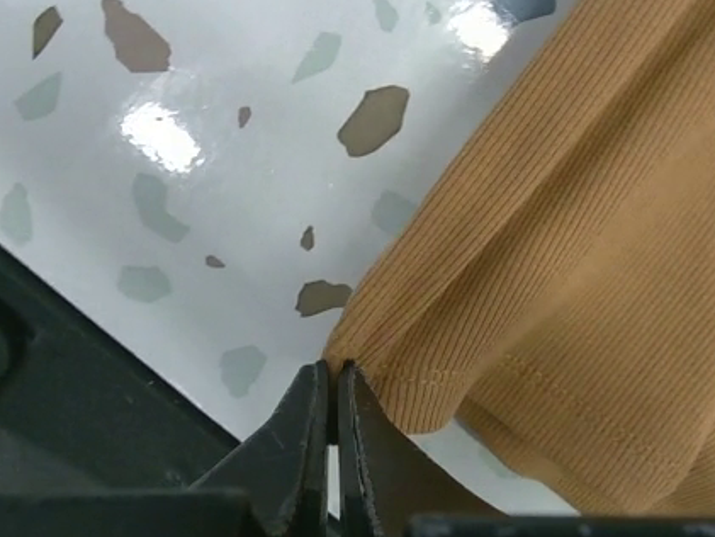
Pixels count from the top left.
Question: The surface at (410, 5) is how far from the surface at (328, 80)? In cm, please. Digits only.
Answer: 2.6

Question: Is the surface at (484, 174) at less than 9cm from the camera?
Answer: no

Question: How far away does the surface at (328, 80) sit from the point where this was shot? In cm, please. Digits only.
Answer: 16.6

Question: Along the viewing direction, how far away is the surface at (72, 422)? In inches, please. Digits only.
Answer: 7.1

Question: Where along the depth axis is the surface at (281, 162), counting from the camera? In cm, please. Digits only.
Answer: 17.0

